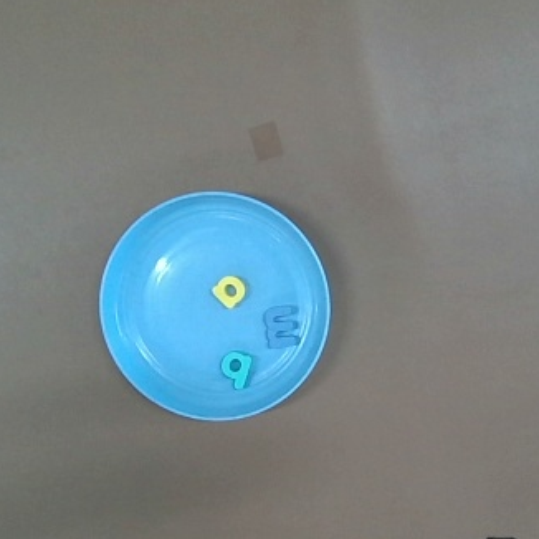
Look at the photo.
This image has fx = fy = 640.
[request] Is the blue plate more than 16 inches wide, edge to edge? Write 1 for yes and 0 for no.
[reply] 0
